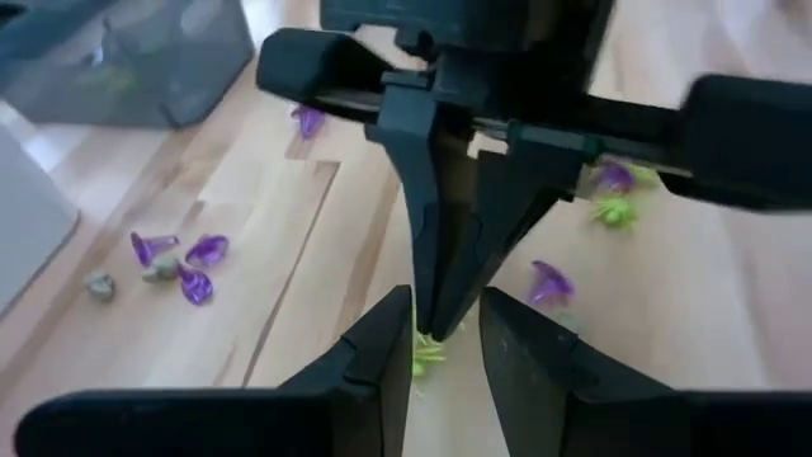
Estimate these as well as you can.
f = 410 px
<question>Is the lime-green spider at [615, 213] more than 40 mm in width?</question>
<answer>no</answer>
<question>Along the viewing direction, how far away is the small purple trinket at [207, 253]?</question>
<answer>234 mm</answer>
